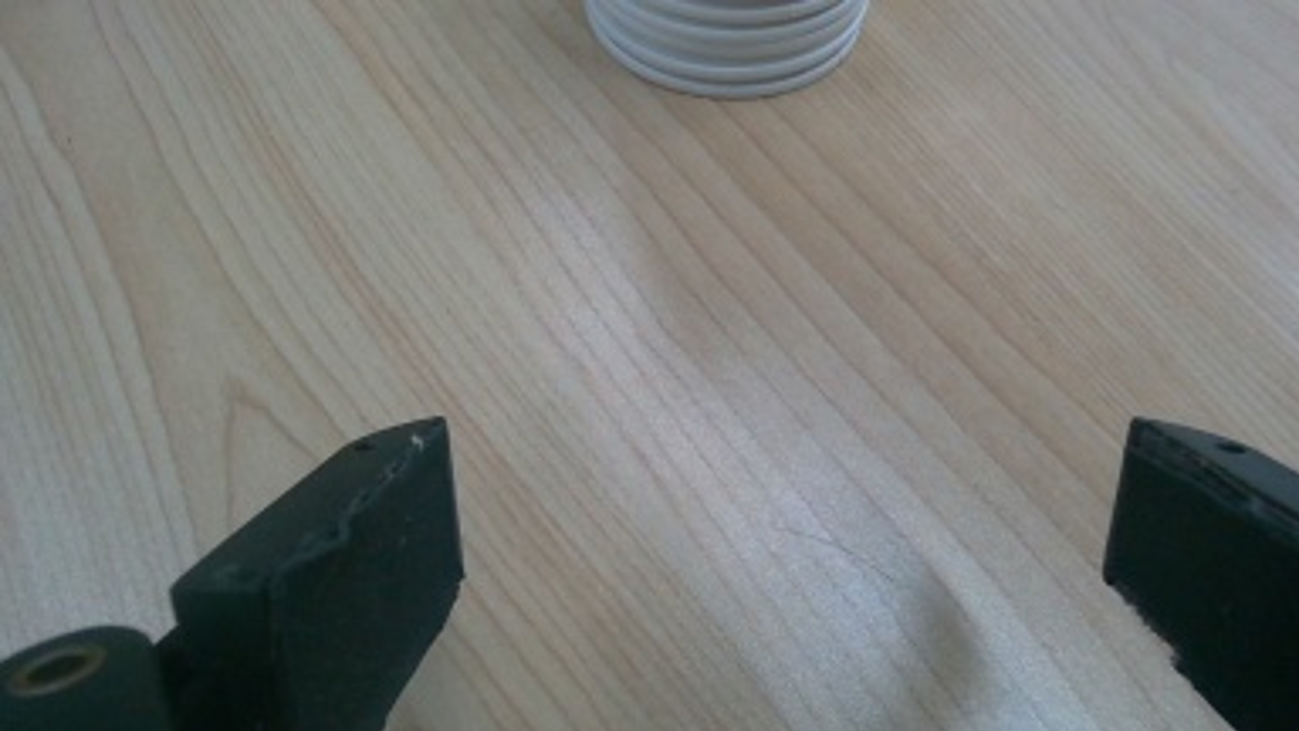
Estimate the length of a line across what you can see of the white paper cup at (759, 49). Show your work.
Real span ~ 6.0 cm
Edge pixels: (607, 49), (850, 49)
Apparent span = 850 - 607 = 243 px
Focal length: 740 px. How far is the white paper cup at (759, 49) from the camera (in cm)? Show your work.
Distance from the camera = focal length * real span / apparent span = 740 * 6.0 / 243 = 18.3 cm
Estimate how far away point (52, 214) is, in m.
0.16
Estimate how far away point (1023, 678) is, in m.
0.12
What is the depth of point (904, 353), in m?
0.15
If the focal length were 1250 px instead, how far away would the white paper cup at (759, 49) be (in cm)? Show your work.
Distance from the camera = focal length * real span / apparent span = 1250 * 6.0 / 243 = 30.9 cm
